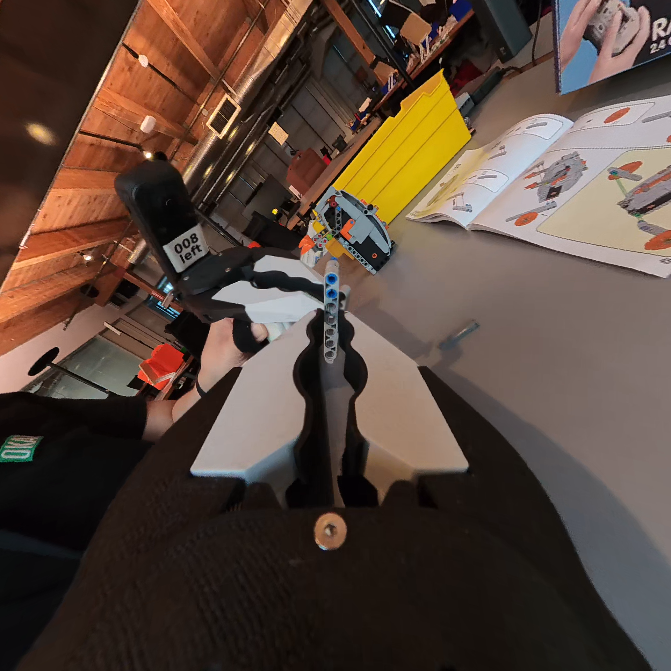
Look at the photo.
> Could you check which is nearer to the camera, pixel (648, 239) or pixel (70, 121)?
pixel (648, 239)
> How much farther into the scene does pixel (463, 125) lie than pixel (357, 476)? Report lengths in cm.
23.0
> How much distance separates the camera from pixel (517, 333)? Report lengths in cm.
17.5
> Is pixel (505, 185) more remote from the camera than pixel (587, 136)? True or false?
true
> If I drew a straight line from pixel (587, 136) to pixel (463, 125), how long would it be? Report lengths in cm.
26.7
